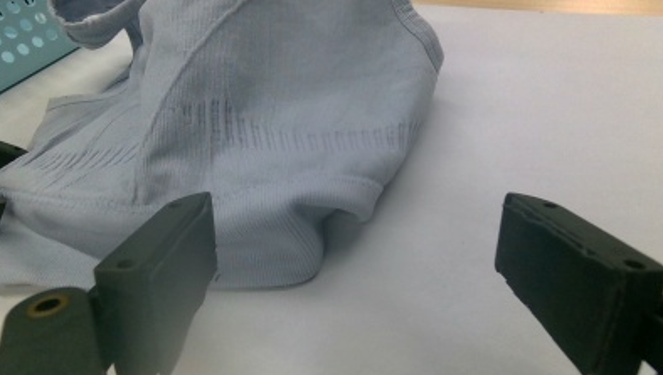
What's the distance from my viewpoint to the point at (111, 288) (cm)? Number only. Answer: 6.2
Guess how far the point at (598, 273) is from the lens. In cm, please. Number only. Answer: 6.9
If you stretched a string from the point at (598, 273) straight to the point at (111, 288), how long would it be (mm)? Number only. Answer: 88
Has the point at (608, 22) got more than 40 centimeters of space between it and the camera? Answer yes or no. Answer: No.
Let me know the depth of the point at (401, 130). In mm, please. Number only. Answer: 175
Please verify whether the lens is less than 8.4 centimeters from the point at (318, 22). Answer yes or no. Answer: No.
